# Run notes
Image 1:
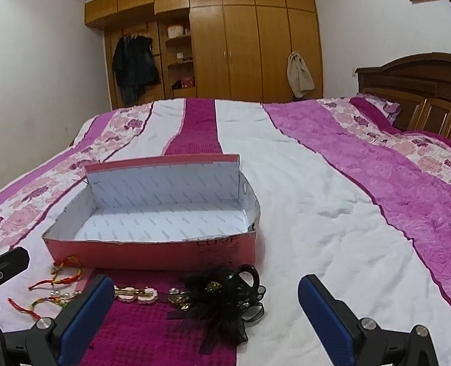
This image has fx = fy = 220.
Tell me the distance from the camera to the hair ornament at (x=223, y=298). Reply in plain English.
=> It's 15.9 cm away.
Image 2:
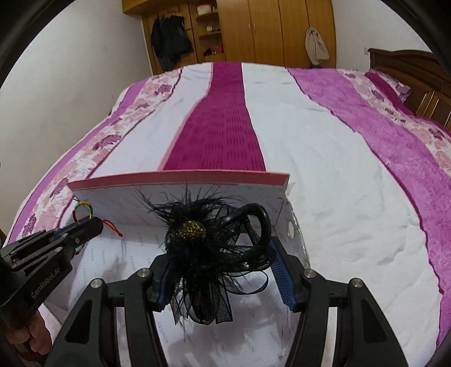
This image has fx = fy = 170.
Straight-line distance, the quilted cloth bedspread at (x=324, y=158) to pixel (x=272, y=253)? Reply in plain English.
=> It's about 24.3 cm.
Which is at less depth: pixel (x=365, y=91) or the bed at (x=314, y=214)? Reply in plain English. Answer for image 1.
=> Going with the bed at (x=314, y=214).
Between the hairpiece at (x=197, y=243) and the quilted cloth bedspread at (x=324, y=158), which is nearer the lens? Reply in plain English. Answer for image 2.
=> Going with the hairpiece.
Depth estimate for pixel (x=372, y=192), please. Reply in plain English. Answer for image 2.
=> I'd say 19.3 cm.
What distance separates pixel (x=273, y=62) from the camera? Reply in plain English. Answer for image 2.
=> I'd estimate 172.5 cm.
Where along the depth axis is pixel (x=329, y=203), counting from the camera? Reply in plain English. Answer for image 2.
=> 19.3 cm, roughly.
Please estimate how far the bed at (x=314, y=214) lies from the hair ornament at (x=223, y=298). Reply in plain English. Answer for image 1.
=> Straight line: 21.7 cm.
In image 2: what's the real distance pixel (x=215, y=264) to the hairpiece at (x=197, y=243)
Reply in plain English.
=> Approximately 1.4 cm.
